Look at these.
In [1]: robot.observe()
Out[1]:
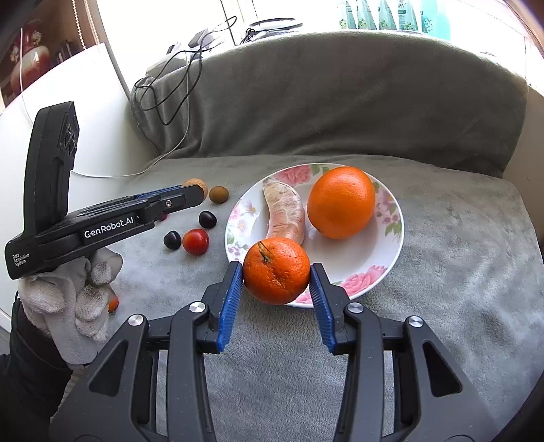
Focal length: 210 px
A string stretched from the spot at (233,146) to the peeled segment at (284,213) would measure 25.2 cm.
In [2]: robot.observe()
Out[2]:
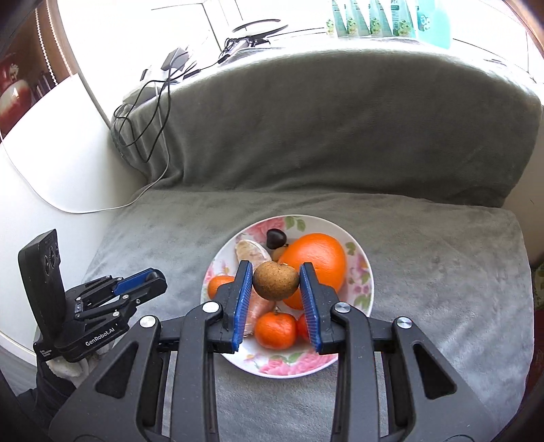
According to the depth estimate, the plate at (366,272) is 18.1 cm from the camera.
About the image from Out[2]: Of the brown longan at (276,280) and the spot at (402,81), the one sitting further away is the spot at (402,81).
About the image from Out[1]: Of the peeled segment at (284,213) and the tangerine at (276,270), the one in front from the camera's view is the tangerine.
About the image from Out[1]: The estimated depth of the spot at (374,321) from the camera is 6.4 cm.
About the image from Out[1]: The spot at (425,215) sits 19.9 cm from the camera.
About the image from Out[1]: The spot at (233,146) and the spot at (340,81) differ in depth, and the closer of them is the spot at (340,81).
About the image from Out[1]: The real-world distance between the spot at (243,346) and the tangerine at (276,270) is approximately 10.5 cm.
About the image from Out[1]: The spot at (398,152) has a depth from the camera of 28.1 cm.
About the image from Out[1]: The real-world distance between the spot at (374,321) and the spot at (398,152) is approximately 30.3 cm.
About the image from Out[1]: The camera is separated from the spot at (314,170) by 25.8 cm.
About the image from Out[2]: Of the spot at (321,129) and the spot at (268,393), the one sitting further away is the spot at (321,129).
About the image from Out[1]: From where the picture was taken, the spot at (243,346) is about 15.4 cm away.
